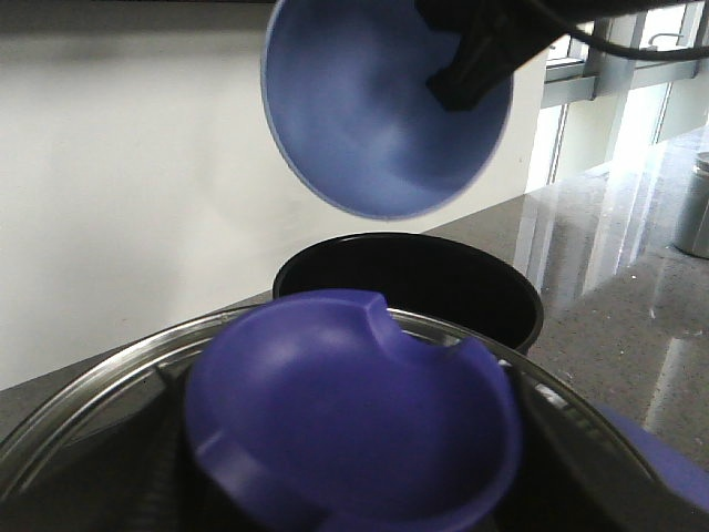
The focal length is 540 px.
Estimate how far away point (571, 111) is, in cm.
165.9
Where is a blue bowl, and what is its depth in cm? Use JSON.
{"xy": [360, 130], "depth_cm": 35.4}
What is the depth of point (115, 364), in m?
0.161
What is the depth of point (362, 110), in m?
0.353
